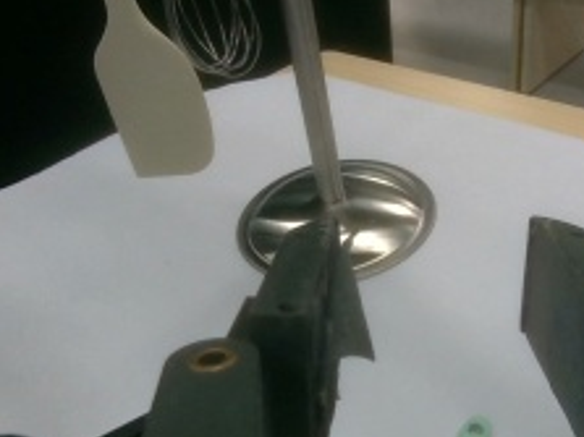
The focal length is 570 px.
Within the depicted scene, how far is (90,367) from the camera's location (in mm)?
353

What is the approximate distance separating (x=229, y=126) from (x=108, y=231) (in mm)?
165

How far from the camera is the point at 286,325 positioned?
66 millimetres

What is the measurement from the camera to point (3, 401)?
347mm

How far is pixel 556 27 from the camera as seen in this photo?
6.079 feet

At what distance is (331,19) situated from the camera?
4.230 feet

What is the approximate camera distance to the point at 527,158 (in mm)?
439

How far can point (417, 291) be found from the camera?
34.9 centimetres

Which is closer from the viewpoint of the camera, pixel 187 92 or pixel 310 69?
pixel 187 92

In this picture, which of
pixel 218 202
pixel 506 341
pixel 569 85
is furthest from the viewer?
pixel 569 85

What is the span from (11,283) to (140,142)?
0.238m

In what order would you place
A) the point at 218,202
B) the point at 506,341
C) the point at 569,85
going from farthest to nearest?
the point at 569,85, the point at 218,202, the point at 506,341

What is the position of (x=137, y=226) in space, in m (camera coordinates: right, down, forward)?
(-0.115, 0.006, 0.459)

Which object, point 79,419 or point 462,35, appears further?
point 462,35

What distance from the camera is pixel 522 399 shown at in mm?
275

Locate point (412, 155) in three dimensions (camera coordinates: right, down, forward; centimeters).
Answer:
(10.2, -5.3, 47.1)

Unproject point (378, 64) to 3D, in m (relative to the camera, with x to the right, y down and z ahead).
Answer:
(0.104, -0.183, 0.670)

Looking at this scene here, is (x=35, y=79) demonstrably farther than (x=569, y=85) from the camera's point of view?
No

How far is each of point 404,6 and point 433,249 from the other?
2628mm

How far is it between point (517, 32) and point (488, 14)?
819mm

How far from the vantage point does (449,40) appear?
2353mm

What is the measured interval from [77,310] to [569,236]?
36.8 centimetres

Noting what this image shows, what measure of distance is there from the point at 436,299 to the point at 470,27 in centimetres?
237.8
